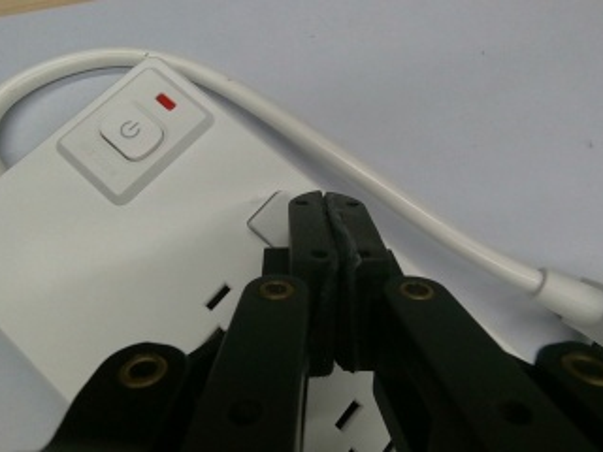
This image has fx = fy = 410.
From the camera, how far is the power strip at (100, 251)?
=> Maybe 109 millimeters.
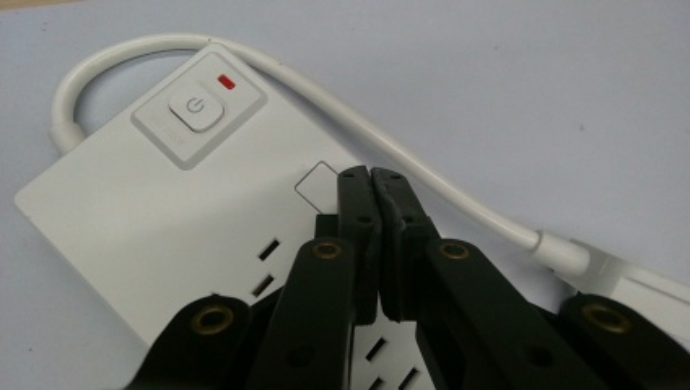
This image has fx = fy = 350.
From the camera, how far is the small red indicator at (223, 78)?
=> Maybe 123 millimeters.
